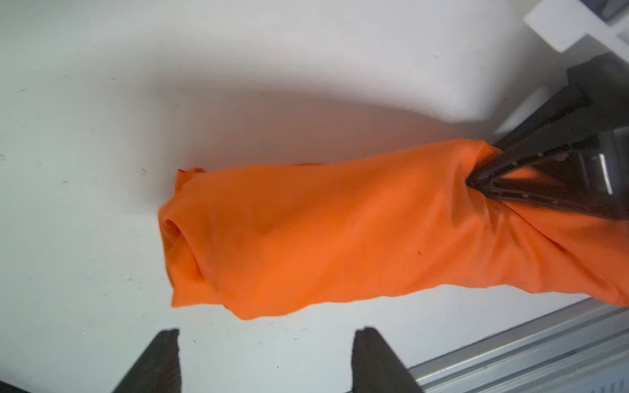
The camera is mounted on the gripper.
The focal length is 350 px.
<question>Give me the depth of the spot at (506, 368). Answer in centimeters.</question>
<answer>38.1 cm</answer>
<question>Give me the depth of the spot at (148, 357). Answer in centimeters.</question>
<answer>8.3 cm</answer>
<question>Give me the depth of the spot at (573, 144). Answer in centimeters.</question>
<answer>21.7 cm</answer>
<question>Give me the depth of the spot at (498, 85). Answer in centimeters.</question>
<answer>24.7 cm</answer>
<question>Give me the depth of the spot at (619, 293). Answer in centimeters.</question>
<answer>25.7 cm</answer>
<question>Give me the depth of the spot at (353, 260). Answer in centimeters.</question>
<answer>20.9 cm</answer>
